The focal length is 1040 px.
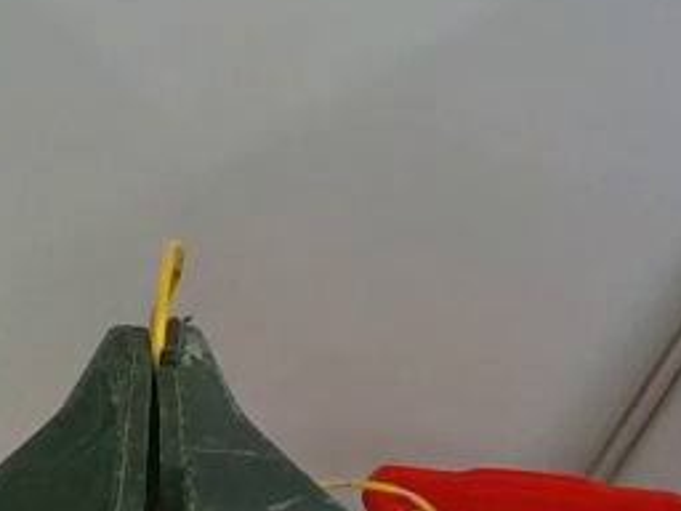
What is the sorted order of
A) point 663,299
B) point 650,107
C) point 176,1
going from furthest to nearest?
point 663,299 → point 650,107 → point 176,1

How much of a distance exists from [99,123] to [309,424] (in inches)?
15.72

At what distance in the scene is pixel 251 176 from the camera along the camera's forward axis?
82.2 cm

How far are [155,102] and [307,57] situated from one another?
0.119 m

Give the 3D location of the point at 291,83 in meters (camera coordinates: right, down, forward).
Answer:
(-0.039, -0.130, 0.789)

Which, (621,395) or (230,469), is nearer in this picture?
(230,469)

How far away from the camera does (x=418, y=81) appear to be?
2.742 feet

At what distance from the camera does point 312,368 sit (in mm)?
970

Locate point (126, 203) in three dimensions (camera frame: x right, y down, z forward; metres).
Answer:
(-0.165, -0.040, 0.788)

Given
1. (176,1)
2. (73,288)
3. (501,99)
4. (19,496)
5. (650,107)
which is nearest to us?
(19,496)

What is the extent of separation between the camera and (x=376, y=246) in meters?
0.916

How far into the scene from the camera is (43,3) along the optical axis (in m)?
0.673

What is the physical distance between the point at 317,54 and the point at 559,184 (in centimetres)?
28.6

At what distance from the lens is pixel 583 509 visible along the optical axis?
0.921 metres

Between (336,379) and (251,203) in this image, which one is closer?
(251,203)

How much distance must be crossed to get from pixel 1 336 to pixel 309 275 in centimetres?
26.6

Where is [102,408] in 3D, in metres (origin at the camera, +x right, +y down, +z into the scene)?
(-0.025, 0.016, 0.106)

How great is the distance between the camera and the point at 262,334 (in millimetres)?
921

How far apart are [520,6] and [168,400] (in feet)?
2.524

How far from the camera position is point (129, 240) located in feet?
2.651

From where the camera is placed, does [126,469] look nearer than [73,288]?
Yes

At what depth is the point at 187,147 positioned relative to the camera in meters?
0.783

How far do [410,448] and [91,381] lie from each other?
39.17 inches
